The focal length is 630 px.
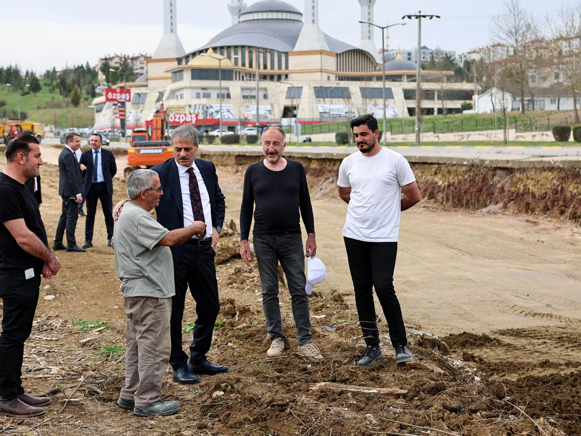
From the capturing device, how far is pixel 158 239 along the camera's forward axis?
172 inches

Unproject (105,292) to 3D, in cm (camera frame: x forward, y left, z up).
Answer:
(881, 259, -105)

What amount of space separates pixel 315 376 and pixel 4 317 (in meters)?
2.48

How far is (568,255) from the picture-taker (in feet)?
39.7

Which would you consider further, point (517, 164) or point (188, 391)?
point (517, 164)

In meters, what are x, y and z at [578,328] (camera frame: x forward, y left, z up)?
(7.67, -3.48, -1.34)

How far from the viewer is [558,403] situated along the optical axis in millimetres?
5491

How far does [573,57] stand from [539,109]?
17.9 meters

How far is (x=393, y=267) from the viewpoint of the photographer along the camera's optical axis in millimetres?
5456

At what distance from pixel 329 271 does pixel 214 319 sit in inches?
238

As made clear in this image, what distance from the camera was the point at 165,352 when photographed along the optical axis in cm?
460

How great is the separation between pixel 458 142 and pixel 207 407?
122ft

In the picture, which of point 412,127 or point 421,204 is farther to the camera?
point 412,127

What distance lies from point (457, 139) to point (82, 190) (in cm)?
3995

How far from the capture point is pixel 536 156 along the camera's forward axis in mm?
19389

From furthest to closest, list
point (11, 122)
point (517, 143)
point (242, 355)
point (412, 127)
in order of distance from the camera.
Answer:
point (412, 127), point (11, 122), point (517, 143), point (242, 355)

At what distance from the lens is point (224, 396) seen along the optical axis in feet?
16.1

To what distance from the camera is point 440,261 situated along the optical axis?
1188cm

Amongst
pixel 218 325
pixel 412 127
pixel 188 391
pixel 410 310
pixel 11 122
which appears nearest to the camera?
pixel 188 391

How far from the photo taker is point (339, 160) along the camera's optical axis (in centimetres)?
2553

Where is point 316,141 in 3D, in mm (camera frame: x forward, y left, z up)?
(56364, -2283, 6782)

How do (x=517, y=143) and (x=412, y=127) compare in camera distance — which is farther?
(x=412, y=127)

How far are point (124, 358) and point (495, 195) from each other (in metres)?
13.8
